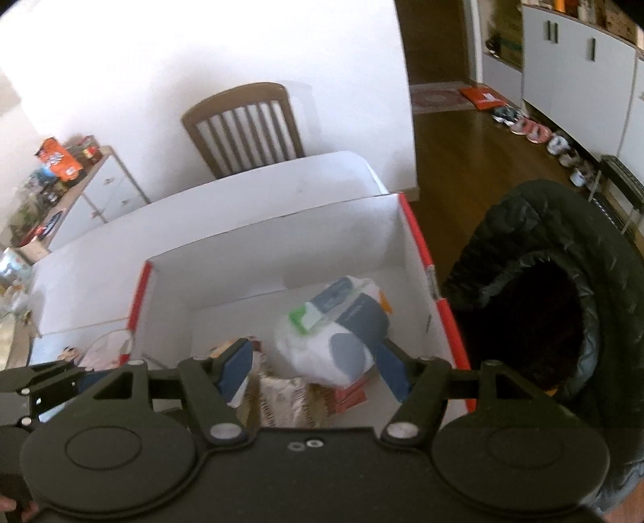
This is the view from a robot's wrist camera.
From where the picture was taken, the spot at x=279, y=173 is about 506 mm away.
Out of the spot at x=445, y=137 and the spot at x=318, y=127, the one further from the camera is the spot at x=445, y=137.
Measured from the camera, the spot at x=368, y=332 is 221 mm away.
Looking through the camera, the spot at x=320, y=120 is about 1070 mm away.
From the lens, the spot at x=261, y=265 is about 313 mm away.
